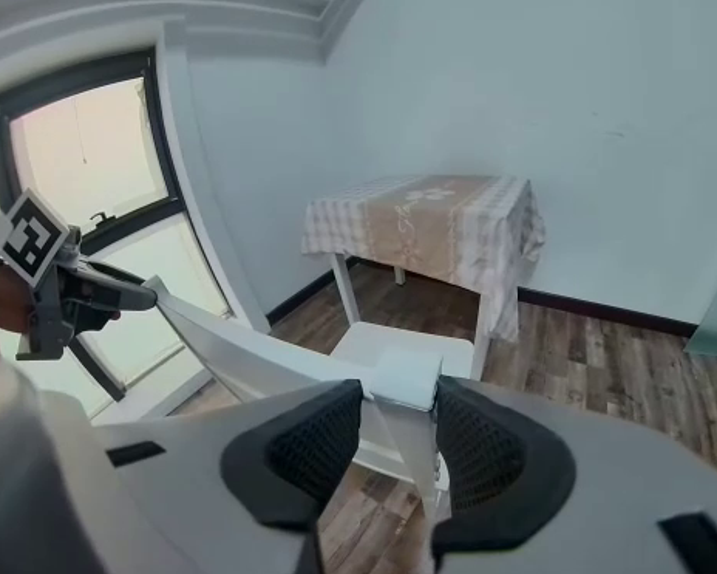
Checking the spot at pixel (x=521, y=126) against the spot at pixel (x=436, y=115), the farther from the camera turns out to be the spot at pixel (x=436, y=115).
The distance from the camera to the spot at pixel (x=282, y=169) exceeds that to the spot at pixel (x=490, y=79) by 561 millimeters.
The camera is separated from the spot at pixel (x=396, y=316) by 1392 millimeters.
